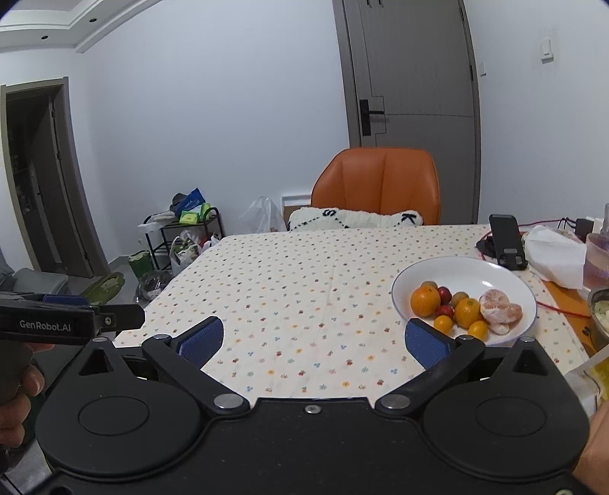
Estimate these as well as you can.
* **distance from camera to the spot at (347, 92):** 1.58 meters
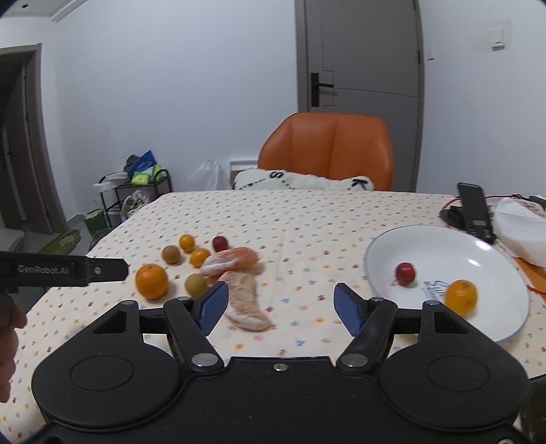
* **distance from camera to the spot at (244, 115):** 1.63 meters
